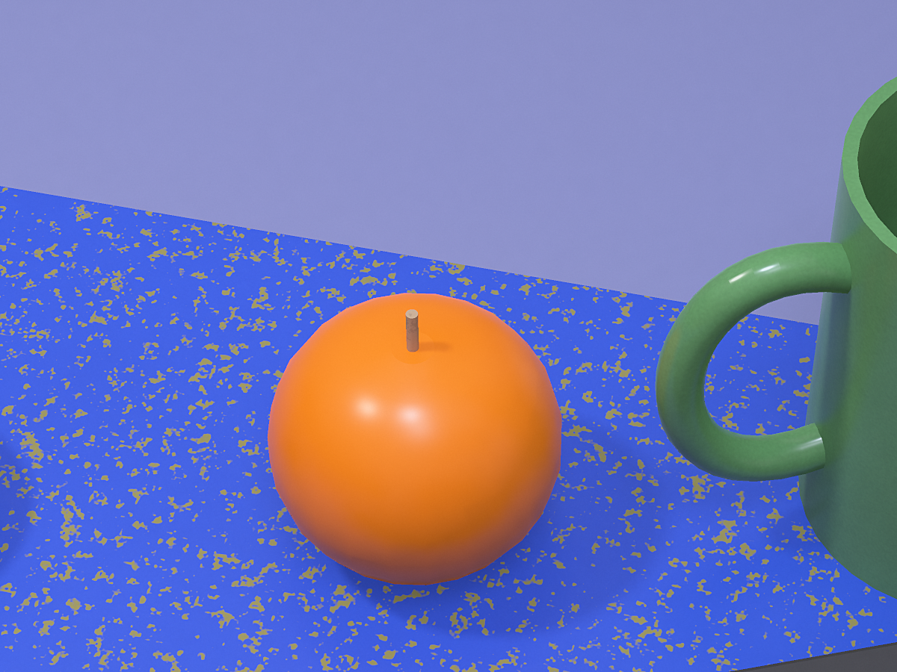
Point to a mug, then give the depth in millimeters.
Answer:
[845, 364], 543 millimeters

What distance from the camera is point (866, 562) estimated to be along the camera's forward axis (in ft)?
1.881

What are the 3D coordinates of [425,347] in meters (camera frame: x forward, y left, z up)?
(0.548, 0.005, -0.002)

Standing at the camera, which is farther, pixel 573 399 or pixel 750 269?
pixel 573 399

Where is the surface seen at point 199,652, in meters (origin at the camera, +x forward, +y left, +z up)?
(0.567, 0.052, -0.067)

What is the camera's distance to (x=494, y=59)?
27.24 inches

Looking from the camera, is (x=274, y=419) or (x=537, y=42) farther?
(x=537, y=42)

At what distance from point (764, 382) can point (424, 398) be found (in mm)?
108

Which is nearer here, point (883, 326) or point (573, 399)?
point (883, 326)

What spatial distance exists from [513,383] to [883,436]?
7.5cm

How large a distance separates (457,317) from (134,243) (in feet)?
0.399

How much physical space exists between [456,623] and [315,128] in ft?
0.515

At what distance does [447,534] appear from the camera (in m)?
0.545

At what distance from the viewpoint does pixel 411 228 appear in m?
0.651

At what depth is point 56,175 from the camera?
66.5cm

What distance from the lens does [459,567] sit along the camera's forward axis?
0.555 m

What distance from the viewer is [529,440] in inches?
21.62

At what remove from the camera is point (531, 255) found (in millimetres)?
645
